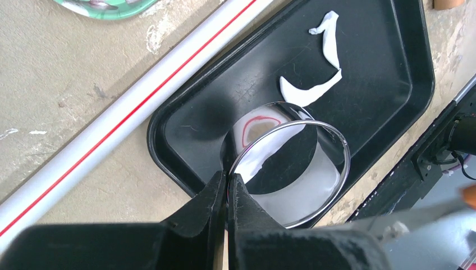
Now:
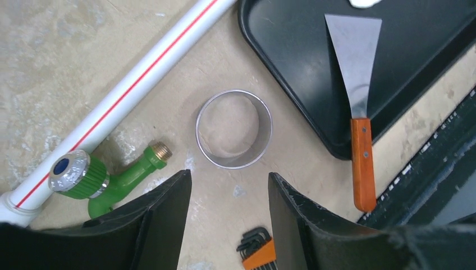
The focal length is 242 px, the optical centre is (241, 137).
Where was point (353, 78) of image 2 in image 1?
hidden
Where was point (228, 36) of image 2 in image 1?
[138, 150]
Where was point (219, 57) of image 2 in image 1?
[126, 173]
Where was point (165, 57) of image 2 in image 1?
[39, 203]
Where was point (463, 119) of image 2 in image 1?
[381, 196]
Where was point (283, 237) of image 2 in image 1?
on the gripper
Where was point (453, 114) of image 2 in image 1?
[374, 193]
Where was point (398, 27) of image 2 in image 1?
[333, 122]
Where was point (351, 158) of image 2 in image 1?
hidden
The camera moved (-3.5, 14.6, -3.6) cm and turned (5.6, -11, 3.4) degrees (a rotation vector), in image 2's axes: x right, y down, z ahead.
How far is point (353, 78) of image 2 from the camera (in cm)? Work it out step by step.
Match in image 1: hidden, so can't triangulate
Depth by eye ≈ 30.8 cm
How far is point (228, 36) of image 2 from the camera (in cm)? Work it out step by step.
Match in image 1: (138, 150)
Lens distortion: small
With the camera's turn undone = (138, 150) rotated by (-5.6, 11, -3.4) degrees = (190, 177)
Disparity in y = 177 − 36 = 141 px
Pixels from centre = 177 − 137 = 40 px
Depth = (focal length × move down − pixels from centre × move ahead) / disparity = (242 × 14.6 − 40 × (-3.6)) / 141 = (3533.2 − (-144)) / 141 = 3677.2 / 141 = 26.1 cm
